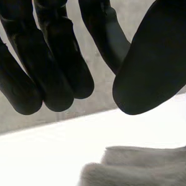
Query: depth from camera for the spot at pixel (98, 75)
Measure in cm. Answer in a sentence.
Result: The depth of the spot at pixel (98, 75) is 72.5 cm.
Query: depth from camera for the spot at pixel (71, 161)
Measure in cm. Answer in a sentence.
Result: The depth of the spot at pixel (71, 161) is 50.2 cm.
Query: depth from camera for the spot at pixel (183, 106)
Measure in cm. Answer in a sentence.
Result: The depth of the spot at pixel (183, 106) is 71.5 cm.
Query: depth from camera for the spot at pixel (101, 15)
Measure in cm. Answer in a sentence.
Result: The depth of the spot at pixel (101, 15) is 15.4 cm.
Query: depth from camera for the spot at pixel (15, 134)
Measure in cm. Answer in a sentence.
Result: The depth of the spot at pixel (15, 134) is 62.9 cm.
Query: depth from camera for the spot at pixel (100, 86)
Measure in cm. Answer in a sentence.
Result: The depth of the spot at pixel (100, 86) is 73.4 cm.
